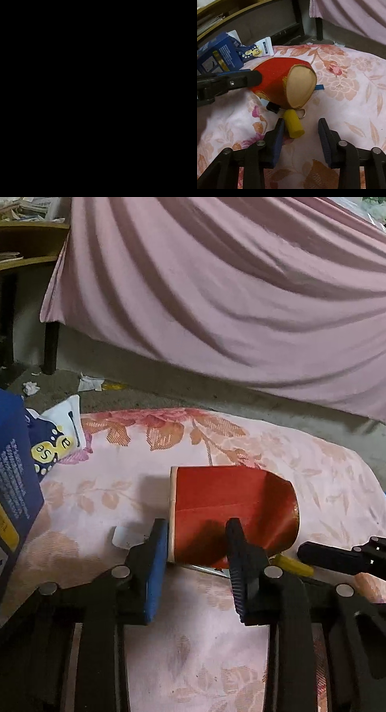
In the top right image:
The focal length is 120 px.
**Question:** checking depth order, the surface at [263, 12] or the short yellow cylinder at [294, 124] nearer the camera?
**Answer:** the short yellow cylinder at [294, 124]

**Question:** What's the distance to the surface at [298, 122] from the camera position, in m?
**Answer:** 0.112 m

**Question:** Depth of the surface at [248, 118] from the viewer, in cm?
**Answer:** 13.5 cm

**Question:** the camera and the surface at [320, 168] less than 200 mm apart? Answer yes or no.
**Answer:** yes

